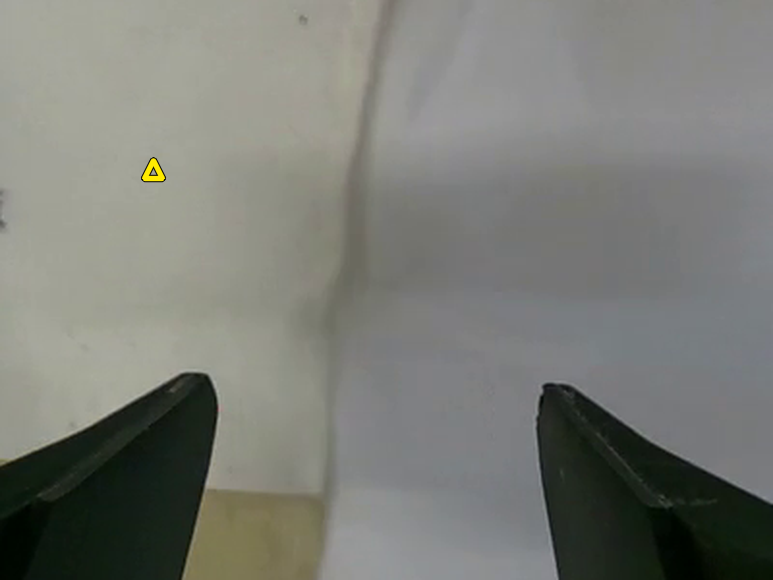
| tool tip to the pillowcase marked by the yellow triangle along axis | 3 in |
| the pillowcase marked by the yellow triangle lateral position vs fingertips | left by 2 in |
